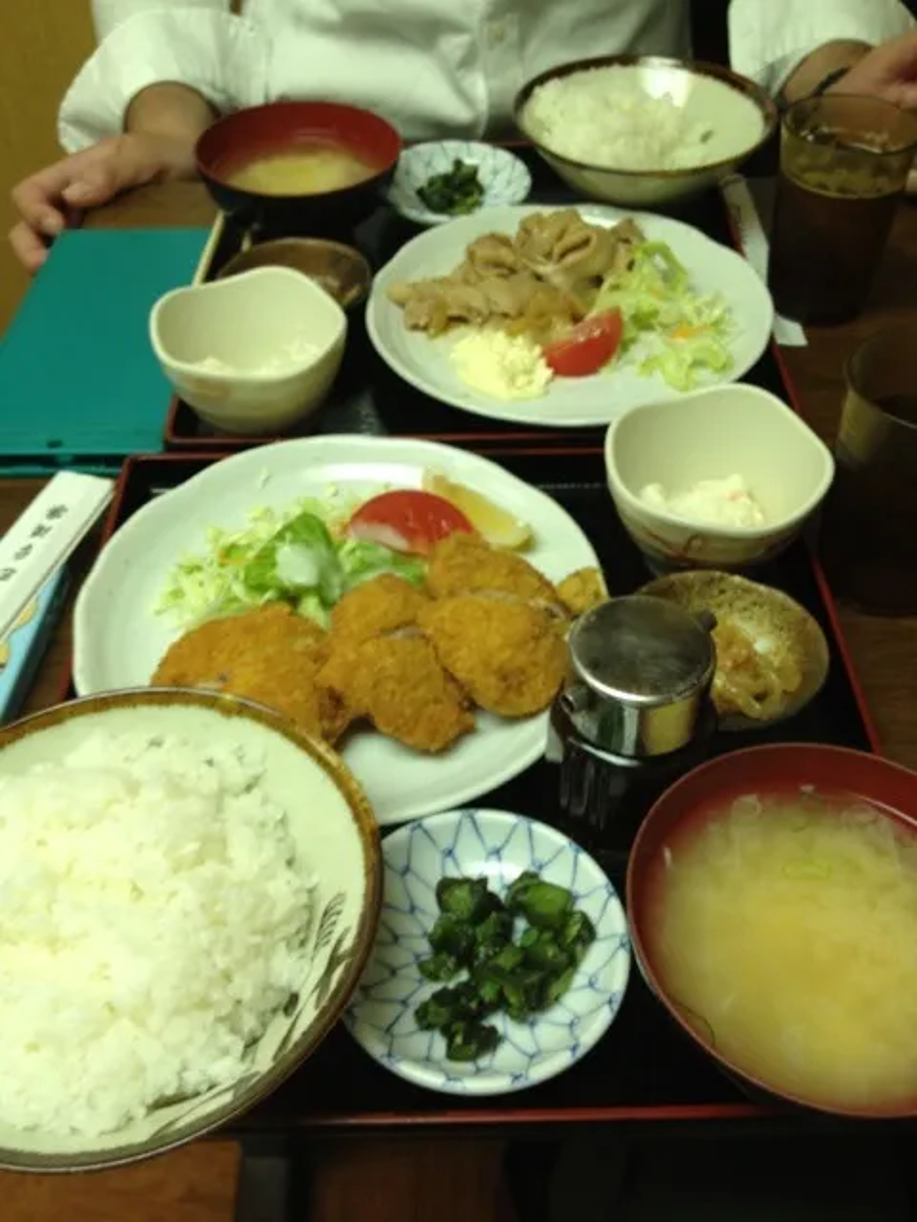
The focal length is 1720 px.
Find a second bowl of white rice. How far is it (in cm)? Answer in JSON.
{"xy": [644, 126], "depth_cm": 102.4}
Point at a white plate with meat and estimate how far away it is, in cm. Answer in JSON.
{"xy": [281, 627], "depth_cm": 73.4}
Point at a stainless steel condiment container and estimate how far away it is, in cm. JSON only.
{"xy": [629, 715], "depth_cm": 62.3}
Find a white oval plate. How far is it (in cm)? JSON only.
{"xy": [279, 484], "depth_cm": 83.1}
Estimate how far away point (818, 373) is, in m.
0.901
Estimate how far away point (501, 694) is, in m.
0.711
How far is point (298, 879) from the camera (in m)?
0.625
